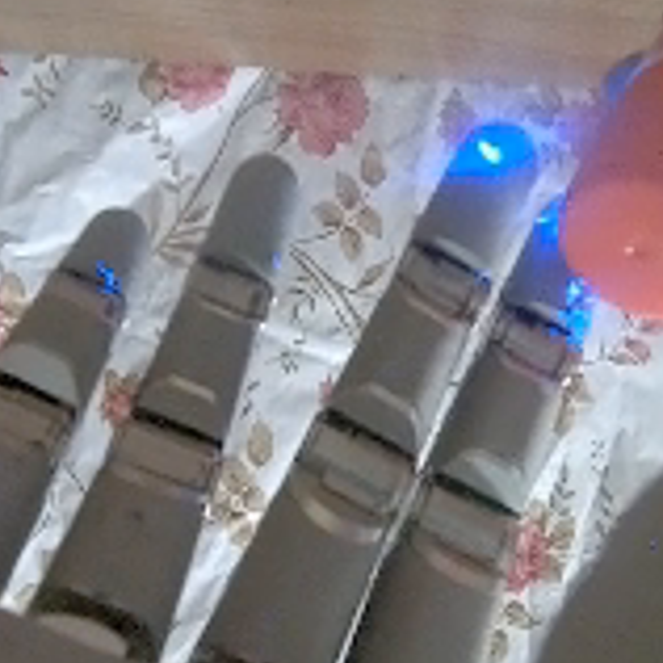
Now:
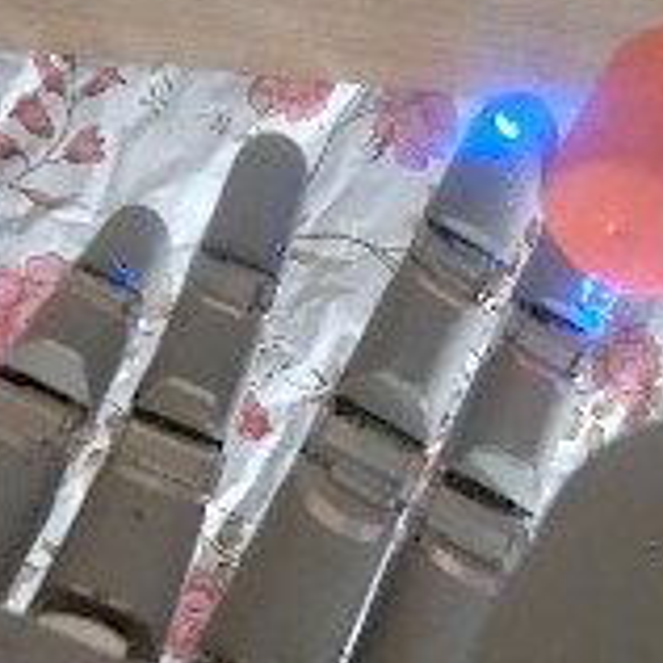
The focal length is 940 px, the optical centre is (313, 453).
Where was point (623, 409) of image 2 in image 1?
hidden
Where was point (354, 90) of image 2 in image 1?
[255, 75]
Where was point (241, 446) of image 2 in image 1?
hidden
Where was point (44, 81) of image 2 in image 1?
out of view
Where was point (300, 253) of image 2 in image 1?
hidden
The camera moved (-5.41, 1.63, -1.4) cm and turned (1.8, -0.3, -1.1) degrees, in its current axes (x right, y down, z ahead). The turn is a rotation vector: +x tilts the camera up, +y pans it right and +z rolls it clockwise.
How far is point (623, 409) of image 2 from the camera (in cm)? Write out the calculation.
Match in image 1: hidden, so can't triangulate
Depth: about 64.4 cm
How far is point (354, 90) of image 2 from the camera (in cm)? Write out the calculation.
Match in image 1: (255, 75)
Lens distortion: small, but non-square pixels can throw off triangulation
Depth: about 59.2 cm
